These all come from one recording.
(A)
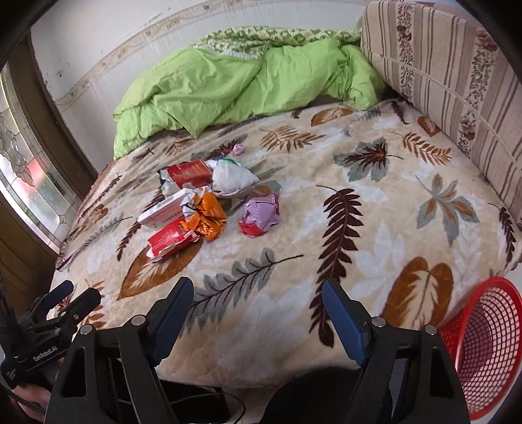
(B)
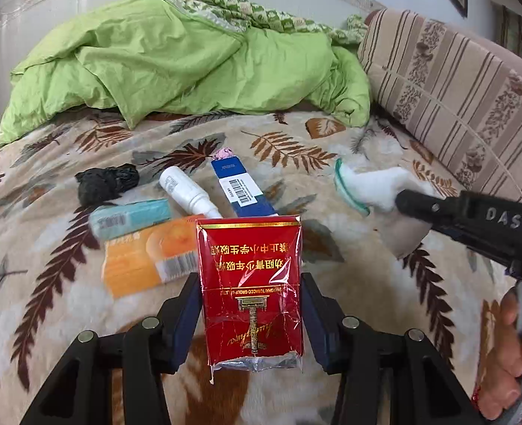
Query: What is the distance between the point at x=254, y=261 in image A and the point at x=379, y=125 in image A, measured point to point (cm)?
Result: Roughly 47.8 centimeters.
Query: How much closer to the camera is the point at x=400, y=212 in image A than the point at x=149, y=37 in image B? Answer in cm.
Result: 9.0 centimeters.
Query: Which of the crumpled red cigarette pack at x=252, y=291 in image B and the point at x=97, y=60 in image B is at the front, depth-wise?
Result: The crumpled red cigarette pack at x=252, y=291 in image B.
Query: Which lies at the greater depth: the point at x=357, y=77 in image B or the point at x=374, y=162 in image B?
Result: The point at x=357, y=77 in image B.
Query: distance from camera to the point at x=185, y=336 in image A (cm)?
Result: Roughly 21.1 centimeters.
